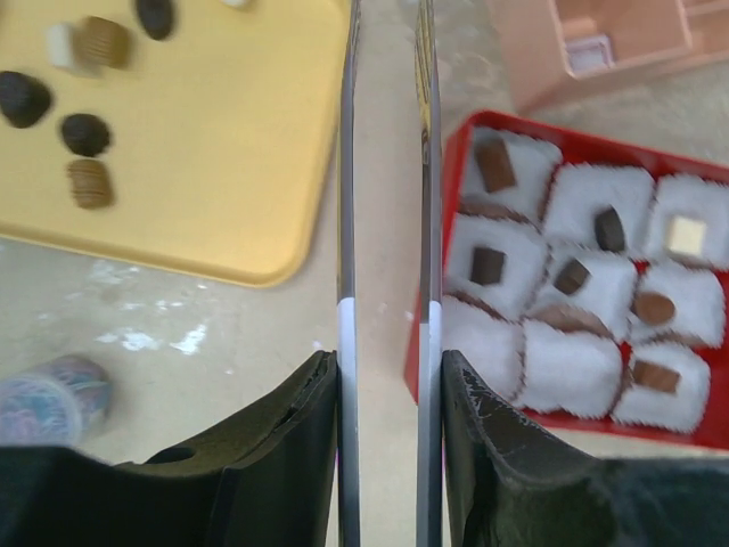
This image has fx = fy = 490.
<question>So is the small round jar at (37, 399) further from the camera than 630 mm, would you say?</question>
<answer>No.</answer>
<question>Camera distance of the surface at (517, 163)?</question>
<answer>Around 35.5 cm.</answer>
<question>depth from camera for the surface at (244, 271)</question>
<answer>Around 35.7 cm.</answer>
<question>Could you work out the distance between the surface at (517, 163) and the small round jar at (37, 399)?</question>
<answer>Around 34.7 cm.</answer>
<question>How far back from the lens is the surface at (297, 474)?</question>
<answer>Around 8.5 cm.</answer>
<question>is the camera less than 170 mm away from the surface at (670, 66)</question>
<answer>No.</answer>
